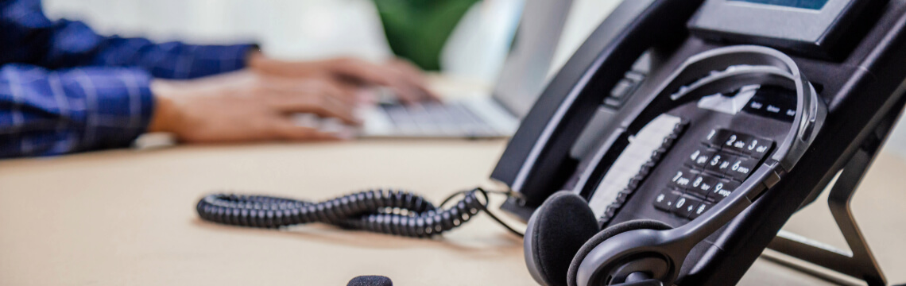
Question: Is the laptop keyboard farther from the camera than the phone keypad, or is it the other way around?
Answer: The laptop keyboard

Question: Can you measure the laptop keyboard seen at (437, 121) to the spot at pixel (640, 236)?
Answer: Around 520 millimeters

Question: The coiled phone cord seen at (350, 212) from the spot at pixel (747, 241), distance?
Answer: Around 246 millimeters

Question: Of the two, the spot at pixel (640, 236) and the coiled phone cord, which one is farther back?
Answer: The coiled phone cord

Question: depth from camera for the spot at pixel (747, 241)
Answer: Around 391 millimeters

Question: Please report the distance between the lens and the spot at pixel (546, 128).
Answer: Around 507 millimeters

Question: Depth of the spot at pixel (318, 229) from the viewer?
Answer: Around 516 millimeters

